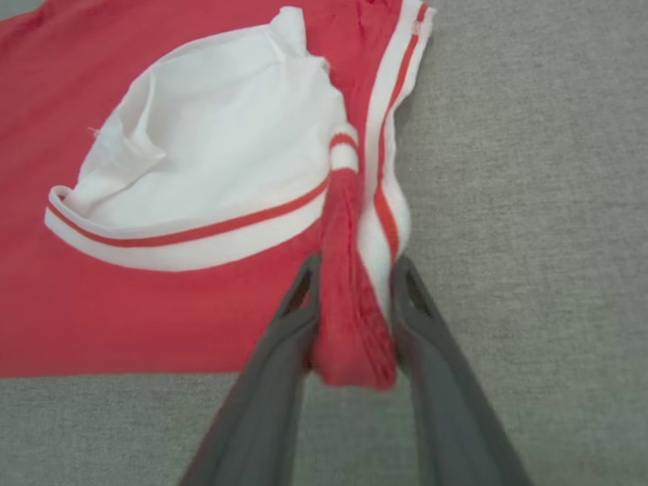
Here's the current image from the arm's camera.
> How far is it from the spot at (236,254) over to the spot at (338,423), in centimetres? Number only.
7.3
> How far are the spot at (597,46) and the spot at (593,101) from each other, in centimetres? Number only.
3.0
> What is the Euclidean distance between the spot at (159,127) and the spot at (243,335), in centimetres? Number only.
9.7
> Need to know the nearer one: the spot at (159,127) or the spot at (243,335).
spot at (243,335)
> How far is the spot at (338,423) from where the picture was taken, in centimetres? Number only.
13.1
